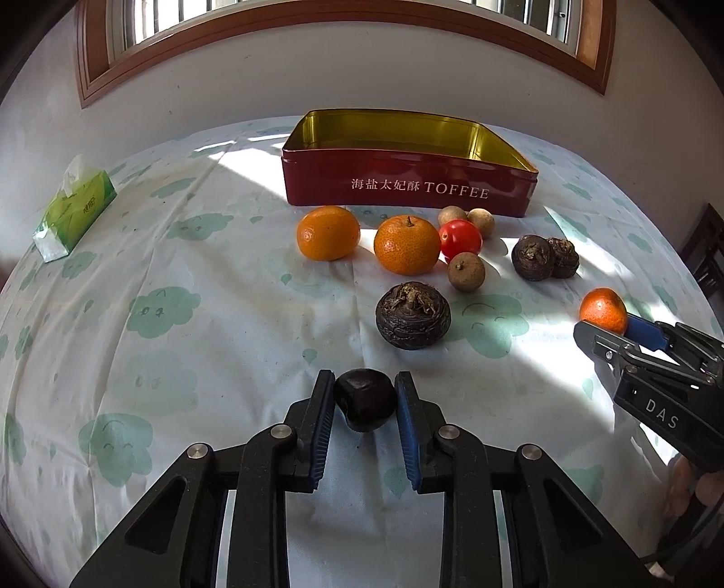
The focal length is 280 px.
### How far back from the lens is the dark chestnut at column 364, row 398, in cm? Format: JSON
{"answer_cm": 10.4}

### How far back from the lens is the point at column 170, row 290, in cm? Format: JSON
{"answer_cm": 16.4}

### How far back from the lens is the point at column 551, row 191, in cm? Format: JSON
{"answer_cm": 29.0}

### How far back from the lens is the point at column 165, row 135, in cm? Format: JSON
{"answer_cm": 49.3}

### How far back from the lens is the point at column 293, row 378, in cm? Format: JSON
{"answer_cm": 13.1}

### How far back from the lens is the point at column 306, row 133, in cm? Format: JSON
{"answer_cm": 29.7}

